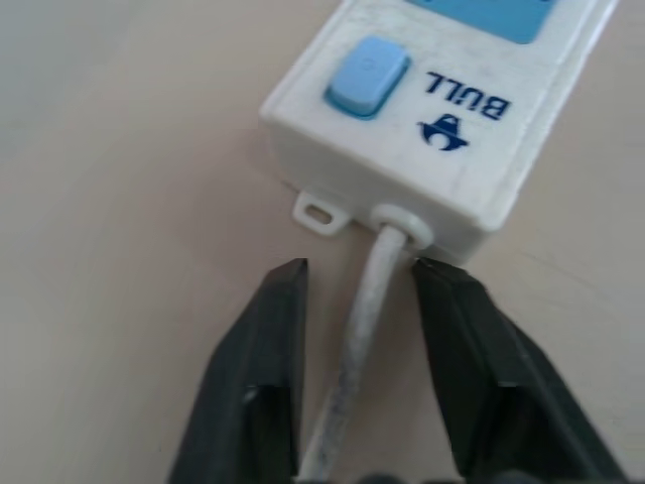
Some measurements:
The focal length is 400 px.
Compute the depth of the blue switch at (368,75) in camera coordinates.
Approximately 97 millimeters.
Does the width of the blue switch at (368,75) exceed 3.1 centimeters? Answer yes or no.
No.
